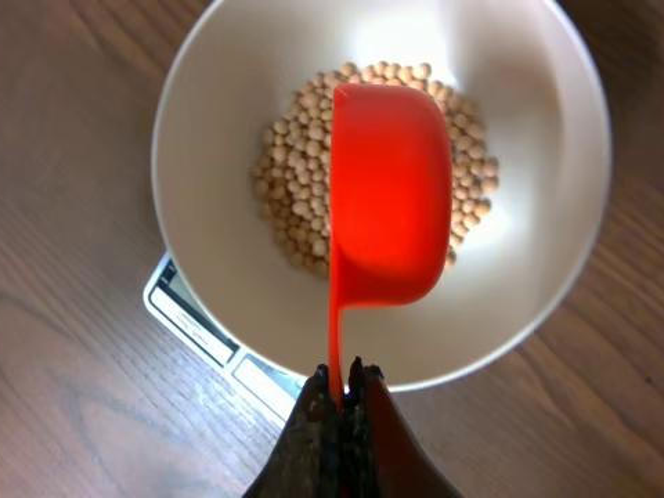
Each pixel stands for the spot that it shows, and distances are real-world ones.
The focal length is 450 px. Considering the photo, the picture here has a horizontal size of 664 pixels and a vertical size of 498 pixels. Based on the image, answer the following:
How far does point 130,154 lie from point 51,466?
252 mm

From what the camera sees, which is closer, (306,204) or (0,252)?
(306,204)

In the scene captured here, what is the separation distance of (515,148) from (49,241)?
0.308m

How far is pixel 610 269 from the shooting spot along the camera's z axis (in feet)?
0.795

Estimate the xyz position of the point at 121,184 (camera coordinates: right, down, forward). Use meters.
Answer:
(-0.140, -0.043, 0.297)

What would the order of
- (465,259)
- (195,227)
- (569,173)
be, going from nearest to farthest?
(569,173) < (195,227) < (465,259)

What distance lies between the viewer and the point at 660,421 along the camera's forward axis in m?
0.247

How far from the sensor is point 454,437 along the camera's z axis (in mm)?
273

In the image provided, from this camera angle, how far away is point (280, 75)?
209 millimetres

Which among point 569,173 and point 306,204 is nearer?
point 569,173

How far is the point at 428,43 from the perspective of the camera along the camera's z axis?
202 millimetres

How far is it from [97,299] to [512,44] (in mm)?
297

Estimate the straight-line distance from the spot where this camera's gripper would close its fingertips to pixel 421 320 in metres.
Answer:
0.113

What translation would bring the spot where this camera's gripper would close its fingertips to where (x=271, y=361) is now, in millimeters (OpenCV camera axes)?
(-24, 11, 84)

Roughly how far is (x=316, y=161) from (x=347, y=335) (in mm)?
84

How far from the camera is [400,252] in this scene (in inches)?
3.54

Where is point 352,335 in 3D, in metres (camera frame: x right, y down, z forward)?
(0.009, 0.040, 0.208)

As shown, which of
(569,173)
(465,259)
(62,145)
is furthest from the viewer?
(62,145)

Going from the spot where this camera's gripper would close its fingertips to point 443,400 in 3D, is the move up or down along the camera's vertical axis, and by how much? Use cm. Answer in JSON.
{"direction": "down", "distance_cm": 5.7}

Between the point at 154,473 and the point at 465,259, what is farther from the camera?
the point at 154,473

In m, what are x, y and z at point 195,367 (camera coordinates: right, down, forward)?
(-0.093, 0.080, 0.305)

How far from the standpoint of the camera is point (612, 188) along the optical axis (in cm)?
23.7

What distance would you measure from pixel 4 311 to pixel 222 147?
0.252 m

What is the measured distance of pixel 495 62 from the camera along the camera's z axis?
18.3 centimetres

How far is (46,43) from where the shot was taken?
293 millimetres

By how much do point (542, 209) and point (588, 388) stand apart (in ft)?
0.442

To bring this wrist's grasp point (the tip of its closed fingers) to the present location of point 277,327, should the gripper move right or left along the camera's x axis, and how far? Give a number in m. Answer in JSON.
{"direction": "left", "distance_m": 0.023}
